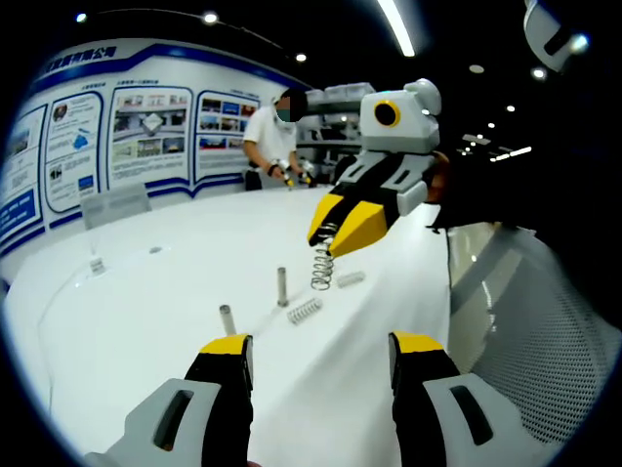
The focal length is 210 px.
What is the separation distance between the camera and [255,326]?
0.235m

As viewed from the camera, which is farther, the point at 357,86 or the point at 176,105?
the point at 357,86

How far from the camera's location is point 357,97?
2.039 metres

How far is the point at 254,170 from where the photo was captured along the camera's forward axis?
1.555 metres

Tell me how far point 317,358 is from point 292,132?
5.559ft

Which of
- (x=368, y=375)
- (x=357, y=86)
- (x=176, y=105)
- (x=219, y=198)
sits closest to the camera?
(x=368, y=375)

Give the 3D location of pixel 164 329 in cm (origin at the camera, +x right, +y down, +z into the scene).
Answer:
(-19.3, 12.3, 19.9)

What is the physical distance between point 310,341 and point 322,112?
319.9 cm

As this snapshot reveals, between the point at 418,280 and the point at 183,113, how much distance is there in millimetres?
2476

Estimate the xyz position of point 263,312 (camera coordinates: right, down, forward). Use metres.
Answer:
(-0.066, 0.107, 0.263)

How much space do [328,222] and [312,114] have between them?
131.16 inches

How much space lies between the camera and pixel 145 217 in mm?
702

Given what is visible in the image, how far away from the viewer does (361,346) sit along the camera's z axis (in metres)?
0.210

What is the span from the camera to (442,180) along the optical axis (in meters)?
0.206

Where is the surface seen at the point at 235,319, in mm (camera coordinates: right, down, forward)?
(-99, 112, 242)

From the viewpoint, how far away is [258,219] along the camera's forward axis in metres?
0.698

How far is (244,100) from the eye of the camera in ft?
7.340

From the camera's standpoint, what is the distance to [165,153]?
1.650 m

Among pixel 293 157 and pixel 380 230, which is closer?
pixel 380 230

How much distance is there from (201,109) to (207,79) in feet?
1.342

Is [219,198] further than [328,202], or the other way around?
[219,198]

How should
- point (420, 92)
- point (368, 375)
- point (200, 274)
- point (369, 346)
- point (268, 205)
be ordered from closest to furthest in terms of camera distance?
point (420, 92) < point (368, 375) < point (369, 346) < point (200, 274) < point (268, 205)

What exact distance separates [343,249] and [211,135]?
8.322ft
